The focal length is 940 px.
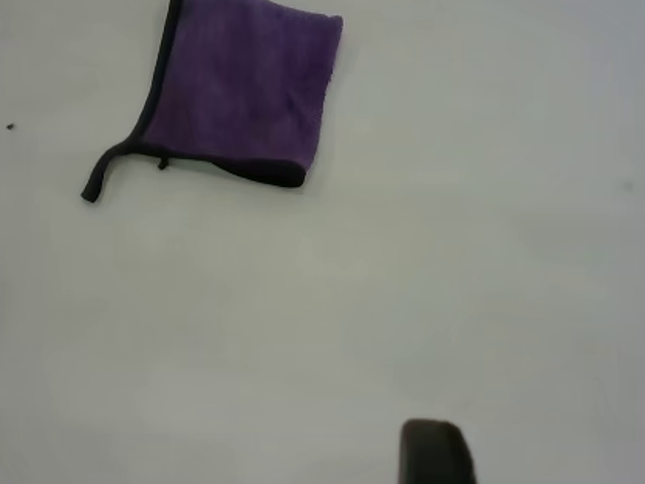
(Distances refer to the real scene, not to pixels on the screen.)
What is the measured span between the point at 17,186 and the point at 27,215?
22 mm

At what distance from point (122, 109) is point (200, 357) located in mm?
173

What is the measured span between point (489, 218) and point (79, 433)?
25.7cm

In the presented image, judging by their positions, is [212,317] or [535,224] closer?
[212,317]

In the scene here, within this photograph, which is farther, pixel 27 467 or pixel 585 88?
pixel 585 88

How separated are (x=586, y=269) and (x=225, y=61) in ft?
0.81

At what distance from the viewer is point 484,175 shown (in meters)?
0.57

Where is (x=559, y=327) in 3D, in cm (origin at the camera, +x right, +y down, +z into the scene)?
(12.8, 4.6, 51.9)

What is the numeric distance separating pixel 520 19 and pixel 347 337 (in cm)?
26.3

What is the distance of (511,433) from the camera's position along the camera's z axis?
48.6 cm

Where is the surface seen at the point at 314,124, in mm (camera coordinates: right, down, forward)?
(-5, -71, 564)

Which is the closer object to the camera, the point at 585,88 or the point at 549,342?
the point at 549,342

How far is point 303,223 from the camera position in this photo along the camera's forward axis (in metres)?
0.54

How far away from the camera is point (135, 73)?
58.6 centimetres

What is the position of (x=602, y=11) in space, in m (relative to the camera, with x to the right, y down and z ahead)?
(0.186, -0.154, 0.638)

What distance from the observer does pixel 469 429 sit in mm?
486

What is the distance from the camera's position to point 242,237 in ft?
1.75

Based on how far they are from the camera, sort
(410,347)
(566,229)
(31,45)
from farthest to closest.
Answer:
(31,45), (566,229), (410,347)

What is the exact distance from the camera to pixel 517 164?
1.874 ft

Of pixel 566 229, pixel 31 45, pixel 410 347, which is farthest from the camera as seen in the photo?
pixel 31 45

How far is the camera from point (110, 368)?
487 millimetres

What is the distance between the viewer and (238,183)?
55.1cm

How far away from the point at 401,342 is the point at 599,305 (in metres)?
0.11
